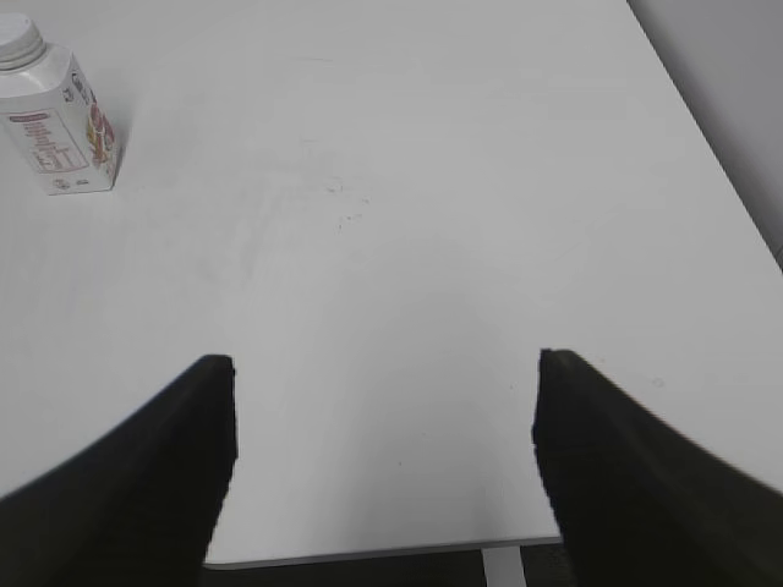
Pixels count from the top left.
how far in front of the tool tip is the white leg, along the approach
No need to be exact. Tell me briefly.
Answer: 13 cm.
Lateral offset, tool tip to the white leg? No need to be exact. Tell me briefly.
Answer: Estimate: 6 cm right.
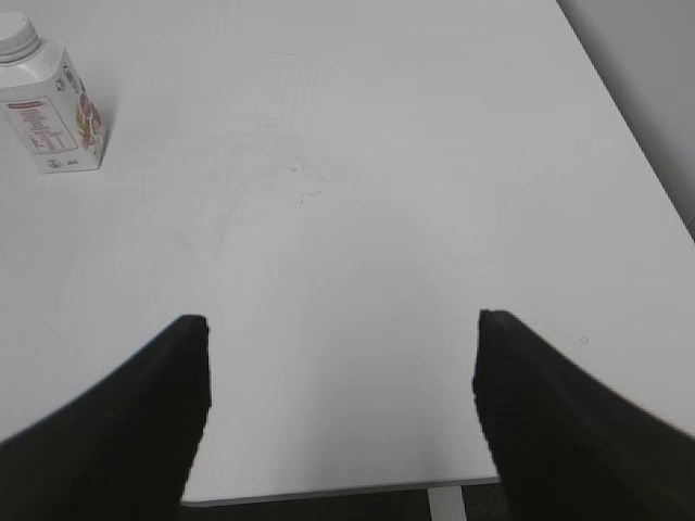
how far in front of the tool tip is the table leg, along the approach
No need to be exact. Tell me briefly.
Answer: 13 cm.
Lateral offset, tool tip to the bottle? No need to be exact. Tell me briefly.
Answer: Estimate: 22 cm left.
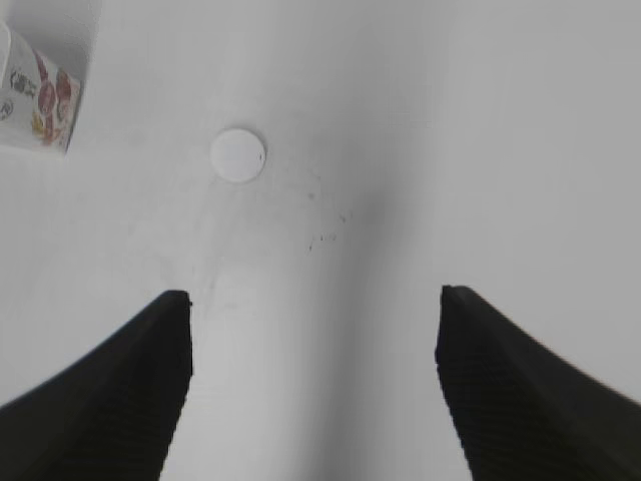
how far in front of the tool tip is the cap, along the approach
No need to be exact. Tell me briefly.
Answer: 24 cm.
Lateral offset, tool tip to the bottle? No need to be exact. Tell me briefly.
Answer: Estimate: 16 cm left.
